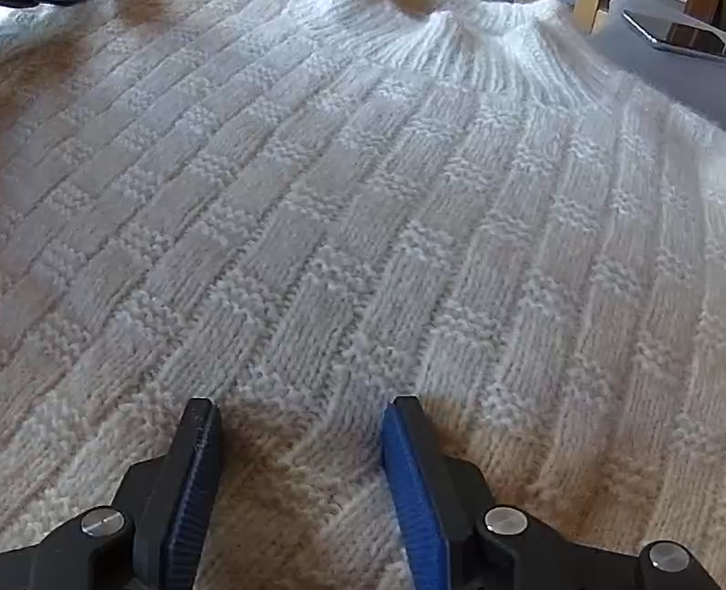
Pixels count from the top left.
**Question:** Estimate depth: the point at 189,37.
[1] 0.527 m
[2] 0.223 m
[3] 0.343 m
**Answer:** [2] 0.223 m

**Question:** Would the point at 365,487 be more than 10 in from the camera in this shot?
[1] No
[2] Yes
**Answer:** [1] No

